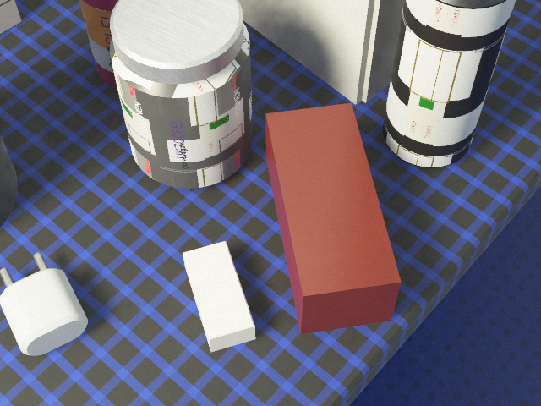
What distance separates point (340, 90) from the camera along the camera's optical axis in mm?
537

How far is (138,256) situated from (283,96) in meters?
0.141

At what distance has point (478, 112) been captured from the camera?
0.476 m

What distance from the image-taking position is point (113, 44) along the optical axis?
431mm

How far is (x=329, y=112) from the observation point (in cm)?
47.6

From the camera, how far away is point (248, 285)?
1.524 ft

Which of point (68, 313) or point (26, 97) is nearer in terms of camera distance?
point (68, 313)

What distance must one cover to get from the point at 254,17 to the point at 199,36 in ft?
0.481

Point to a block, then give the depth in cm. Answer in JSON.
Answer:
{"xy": [219, 296], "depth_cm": 44.2}

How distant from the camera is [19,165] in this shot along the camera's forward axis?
50.9 centimetres

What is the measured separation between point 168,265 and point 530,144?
227 mm

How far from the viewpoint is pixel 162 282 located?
1.527ft

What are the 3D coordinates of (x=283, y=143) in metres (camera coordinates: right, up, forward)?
(0.007, 0.032, 0.464)

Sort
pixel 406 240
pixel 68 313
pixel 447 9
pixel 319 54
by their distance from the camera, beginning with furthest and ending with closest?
pixel 319 54 > pixel 406 240 > pixel 68 313 > pixel 447 9

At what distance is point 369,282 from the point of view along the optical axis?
0.417 meters

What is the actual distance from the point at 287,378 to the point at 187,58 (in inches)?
6.56

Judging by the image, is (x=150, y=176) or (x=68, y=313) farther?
(x=150, y=176)

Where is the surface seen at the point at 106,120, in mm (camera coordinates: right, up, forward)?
(-100, 50, 528)
